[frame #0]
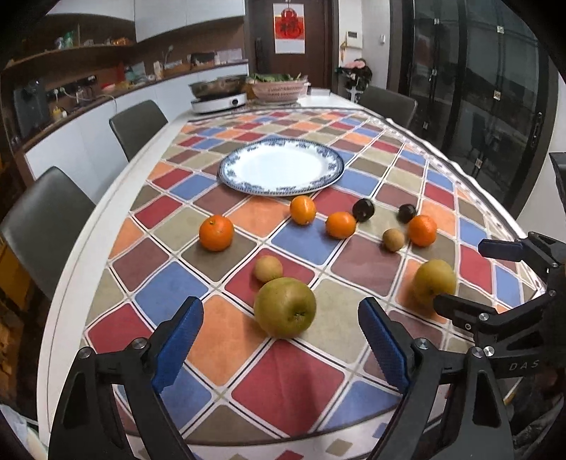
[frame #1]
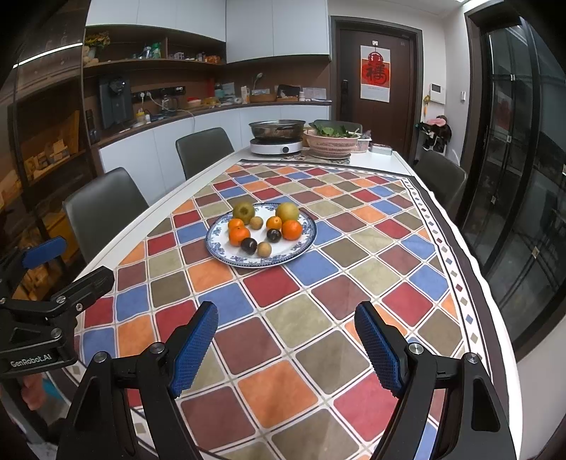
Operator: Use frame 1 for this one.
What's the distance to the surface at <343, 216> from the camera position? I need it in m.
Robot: Its depth is about 0.492 m.
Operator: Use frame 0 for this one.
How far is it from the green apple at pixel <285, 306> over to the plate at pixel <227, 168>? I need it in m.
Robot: Estimated: 0.290 m.
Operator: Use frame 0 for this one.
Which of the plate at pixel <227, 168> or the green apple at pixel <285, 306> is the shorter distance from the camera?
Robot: It looks like the green apple is nearer.
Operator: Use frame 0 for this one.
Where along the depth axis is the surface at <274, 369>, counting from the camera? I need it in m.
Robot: I'd say 0.154 m.
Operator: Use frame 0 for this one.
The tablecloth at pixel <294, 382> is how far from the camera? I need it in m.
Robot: It's 0.146 m away.
